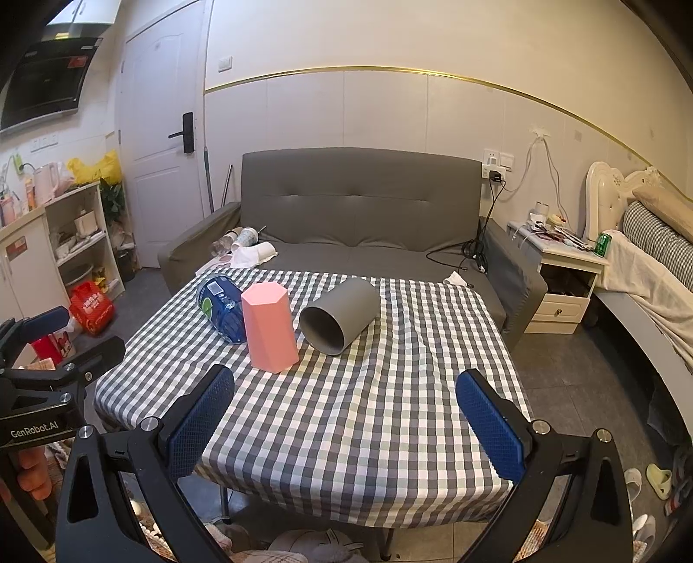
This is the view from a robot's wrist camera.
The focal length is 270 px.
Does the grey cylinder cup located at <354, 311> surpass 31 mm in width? yes
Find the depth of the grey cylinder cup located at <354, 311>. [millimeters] 329
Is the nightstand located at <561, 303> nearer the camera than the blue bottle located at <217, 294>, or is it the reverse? blue bottle
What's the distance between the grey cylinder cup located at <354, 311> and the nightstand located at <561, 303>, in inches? 49.3
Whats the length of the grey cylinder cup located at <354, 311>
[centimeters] 11.5
